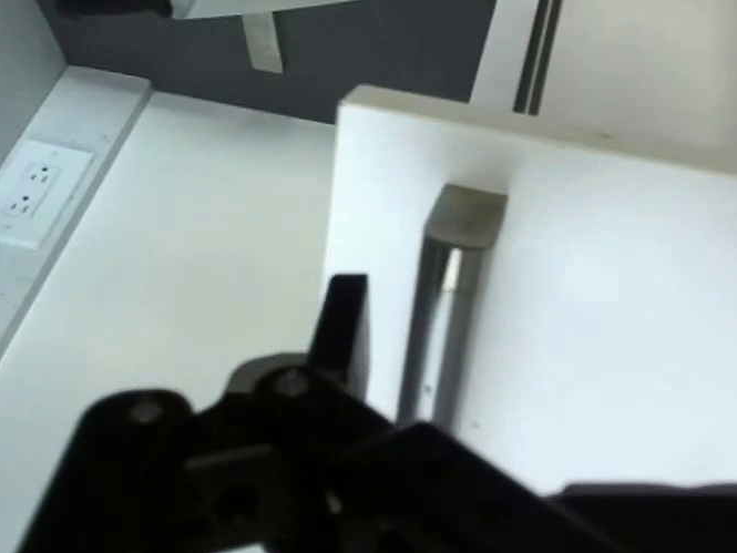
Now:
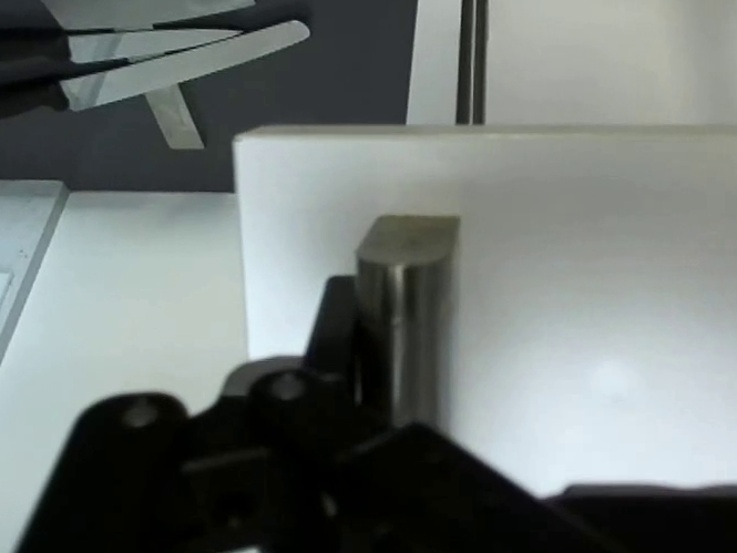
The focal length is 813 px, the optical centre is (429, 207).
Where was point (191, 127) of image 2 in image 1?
[275, 53]
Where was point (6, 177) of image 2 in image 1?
[100, 68]
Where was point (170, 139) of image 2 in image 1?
[254, 60]
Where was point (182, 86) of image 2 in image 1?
[276, 15]
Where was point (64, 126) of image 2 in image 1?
[163, 31]
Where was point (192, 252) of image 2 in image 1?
[255, 165]
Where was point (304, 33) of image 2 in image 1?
out of view
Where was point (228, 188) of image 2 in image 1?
[296, 114]
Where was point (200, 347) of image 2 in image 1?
[249, 250]
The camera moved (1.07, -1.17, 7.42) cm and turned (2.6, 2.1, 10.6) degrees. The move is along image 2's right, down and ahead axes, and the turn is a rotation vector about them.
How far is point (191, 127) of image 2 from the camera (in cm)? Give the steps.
In image 1: (275, 53)
Lens distortion: small
With the camera's turn undone = (275, 53) rotated by (-2.6, -2.1, -10.6) degrees = (223, 123)
Shift in x = 223 - 191 = 32 px
Pixels from centre = 223 - 429 = -206 px
Depth = (focal length × move right - pixels from centre × move ahead) / shift = (813 × 1.07 - (-206) × 7.42) / 32 = (869.91 - (-1528.52)) / 32 = 2398.43 / 32 = 75.0 cm
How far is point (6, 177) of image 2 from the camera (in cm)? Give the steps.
In image 1: (100, 68)
Lens distortion: small
With the camera's turn undone = (100, 68) rotated by (-2.6, -2.1, -10.6) degrees = (50, 170)
Shift in x = 50 - 6 = 44 px
Pixels from centre = 50 - 429 = -379 px
Depth = (focal length × move right - pixels from centre × move ahead) / shift = (813 × 1.07 - (-379) × 7.42) / 44 = (869.91 - (-2812.18)) / 44 = 3682.09 / 44 = 83.7 cm
